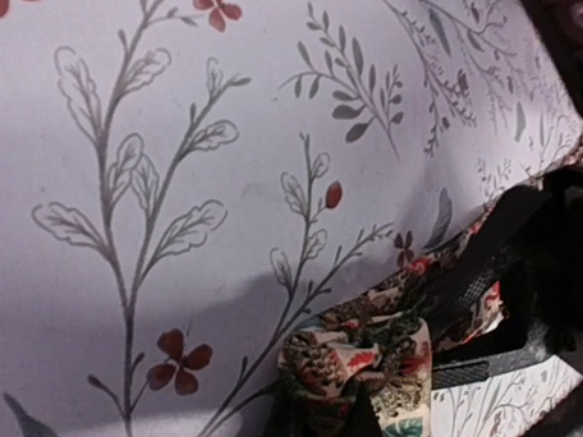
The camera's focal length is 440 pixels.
How far back from the lens is the point at (221,38) (mm)? Answer: about 88 mm
Who's farther from the camera here, the point at (281,355) or the point at (558,197)? Answer: the point at (558,197)
What is the depth value of the point at (356,19) (mm)? Answer: about 121 mm
